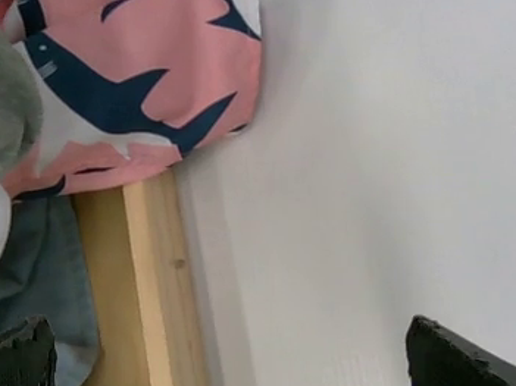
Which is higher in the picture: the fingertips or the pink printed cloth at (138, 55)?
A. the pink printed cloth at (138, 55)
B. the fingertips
A
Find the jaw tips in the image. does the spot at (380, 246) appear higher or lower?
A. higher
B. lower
A
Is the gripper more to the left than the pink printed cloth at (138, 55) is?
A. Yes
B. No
B
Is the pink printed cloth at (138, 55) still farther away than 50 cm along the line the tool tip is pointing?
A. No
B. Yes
A
